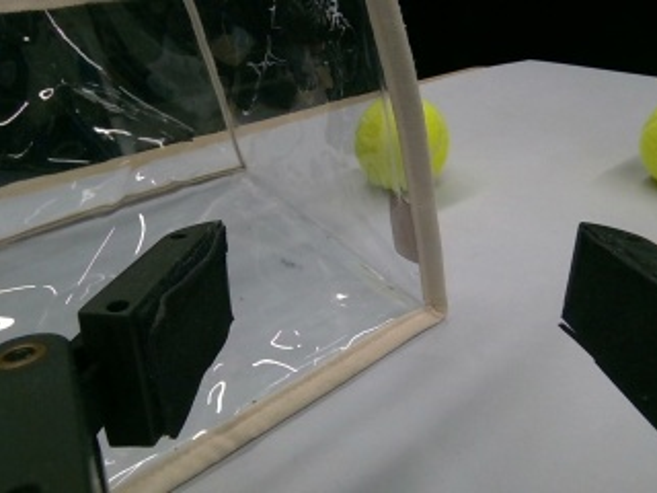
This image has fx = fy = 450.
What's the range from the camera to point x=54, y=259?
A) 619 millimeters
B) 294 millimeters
B) 294 millimeters
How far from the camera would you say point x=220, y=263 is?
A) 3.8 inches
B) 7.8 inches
A) 3.8 inches
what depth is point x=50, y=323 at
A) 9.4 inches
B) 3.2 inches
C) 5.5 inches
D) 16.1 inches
A) 9.4 inches
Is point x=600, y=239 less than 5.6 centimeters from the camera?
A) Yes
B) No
B) No
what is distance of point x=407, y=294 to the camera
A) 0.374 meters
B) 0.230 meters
B) 0.230 meters
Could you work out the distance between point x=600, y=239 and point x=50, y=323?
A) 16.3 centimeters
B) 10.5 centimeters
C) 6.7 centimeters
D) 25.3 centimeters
D) 25.3 centimeters
